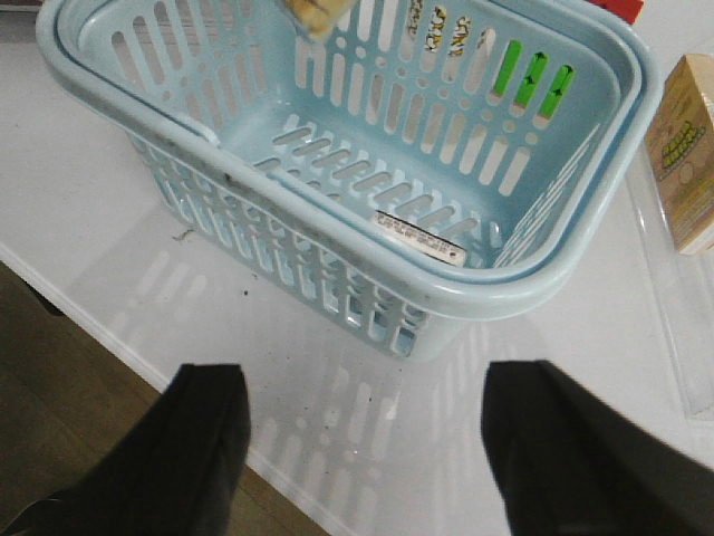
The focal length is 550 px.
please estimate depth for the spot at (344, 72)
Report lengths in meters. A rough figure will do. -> The spot at (344, 72) sits about 0.47 m away.
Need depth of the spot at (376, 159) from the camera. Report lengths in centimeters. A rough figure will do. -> The depth is 50 cm.
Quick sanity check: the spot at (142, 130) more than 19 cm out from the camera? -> yes
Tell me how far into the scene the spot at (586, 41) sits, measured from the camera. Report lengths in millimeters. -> Maybe 338 mm.
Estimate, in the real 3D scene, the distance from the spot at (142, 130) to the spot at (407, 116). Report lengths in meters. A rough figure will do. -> 0.24 m or so.
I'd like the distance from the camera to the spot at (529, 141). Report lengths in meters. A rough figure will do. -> The camera is 0.40 m from the spot at (529, 141).
